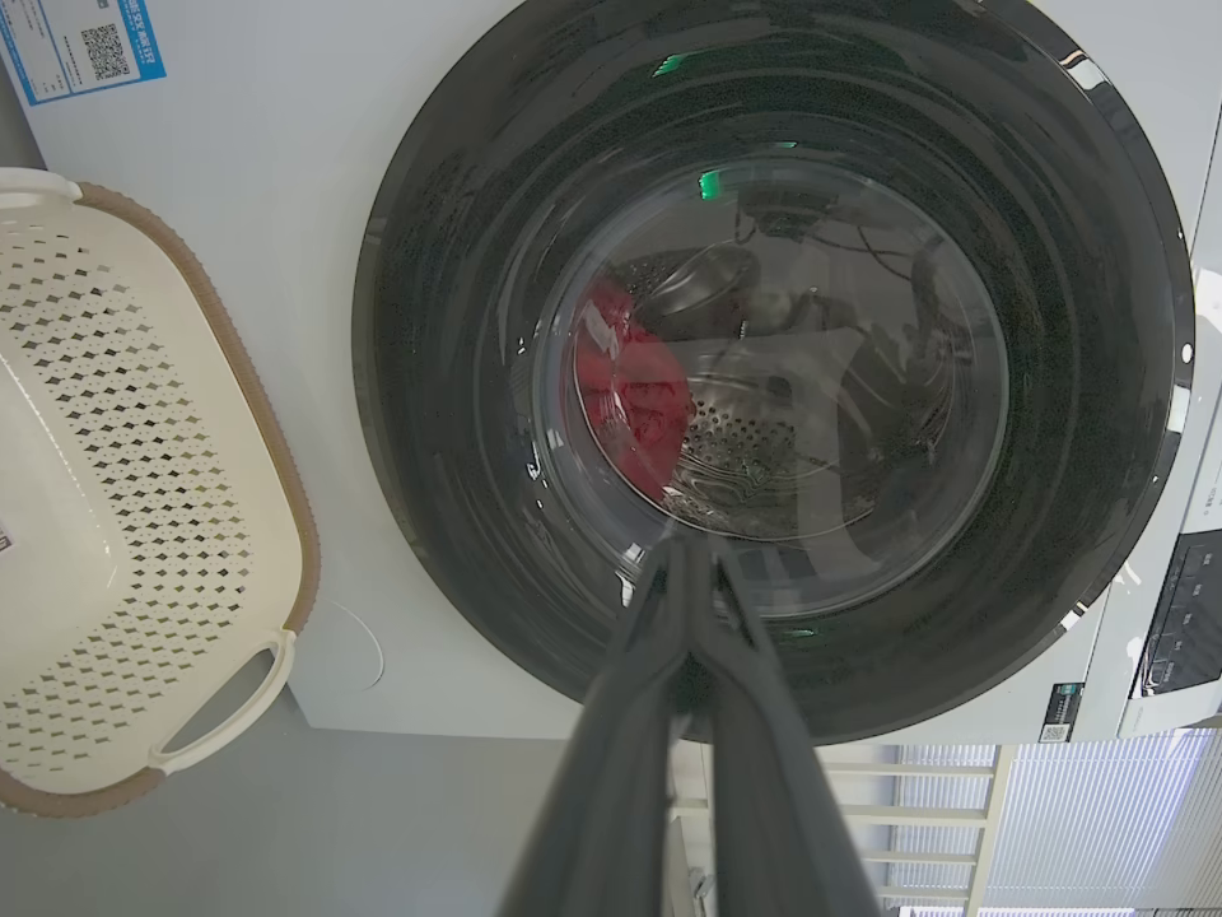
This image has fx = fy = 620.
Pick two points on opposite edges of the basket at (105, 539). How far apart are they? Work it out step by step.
Physical span ≈ 29.8 cm
Endpoints: (105, 190), (105, 809)
Span in the image = 809 − 190 = 619 px
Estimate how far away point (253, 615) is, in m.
0.394
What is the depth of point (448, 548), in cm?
38.3
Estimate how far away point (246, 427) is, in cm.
38.5
